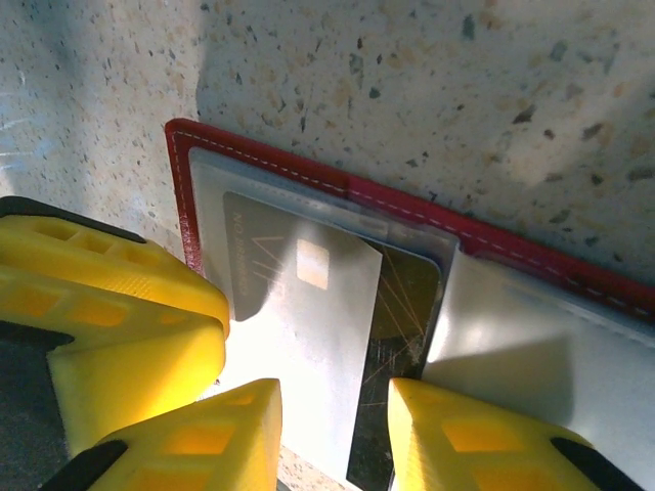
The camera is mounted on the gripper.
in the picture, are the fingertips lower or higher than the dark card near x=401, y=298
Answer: Lower.
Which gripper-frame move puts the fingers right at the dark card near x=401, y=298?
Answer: 1.3 centimeters to the right / 2.8 centimeters up / 0.1 centimeters back.
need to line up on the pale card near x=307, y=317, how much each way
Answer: 0.7 centimeters to the left / 1.2 centimeters up.
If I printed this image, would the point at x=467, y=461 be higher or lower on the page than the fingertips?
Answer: Lower.
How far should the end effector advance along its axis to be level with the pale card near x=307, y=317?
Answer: About 1.6 centimeters.
